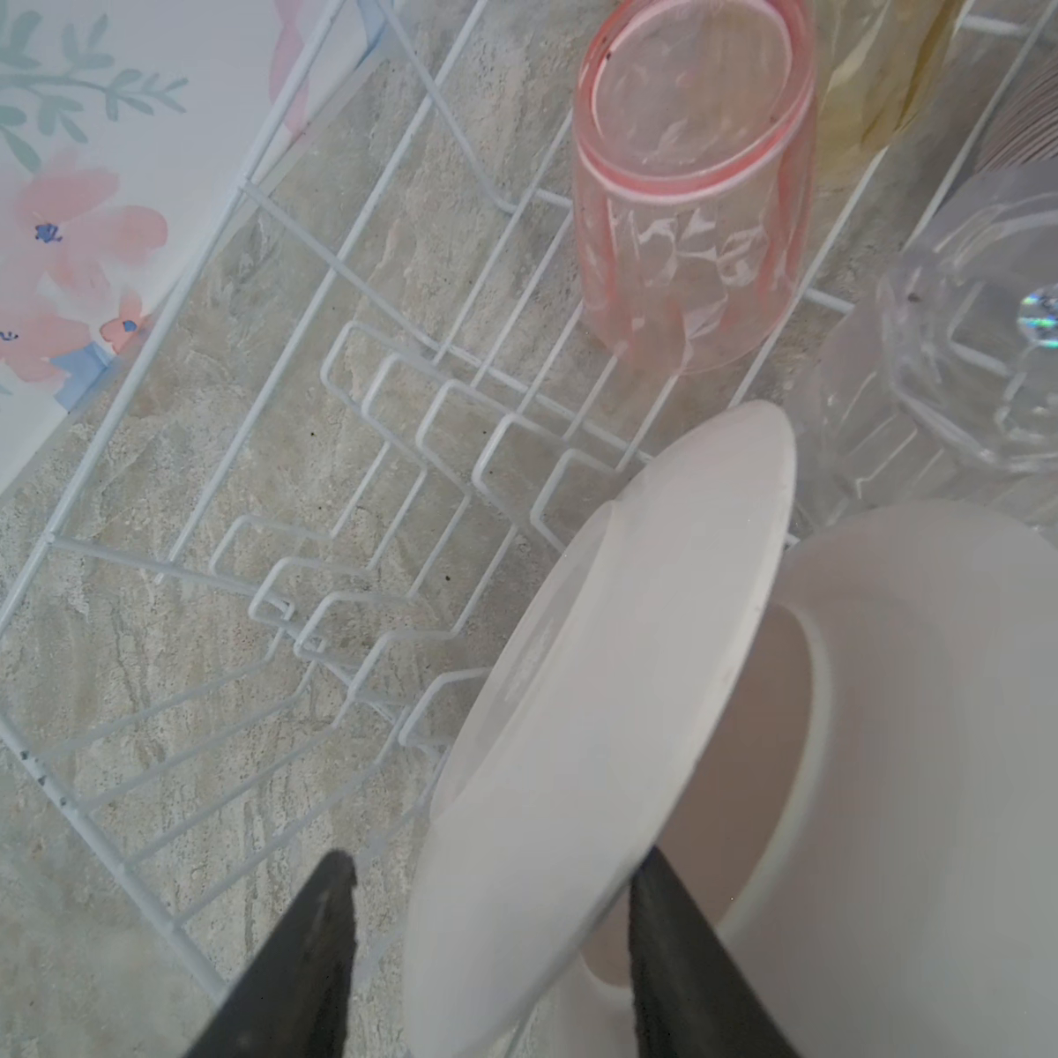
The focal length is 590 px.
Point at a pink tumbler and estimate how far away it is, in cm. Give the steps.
Pixel: (696, 85)
Opposite edges: (575, 186), (811, 186)
Size in pixels = 811 - 575 = 236 px
True size ~ 6.9 cm
Distance from the camera = focal length * true size / size in pixels = 590 * 6.9 / 236 = 17.2 cm
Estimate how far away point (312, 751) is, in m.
0.300
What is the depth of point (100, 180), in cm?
33.5
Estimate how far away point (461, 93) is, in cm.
32.3
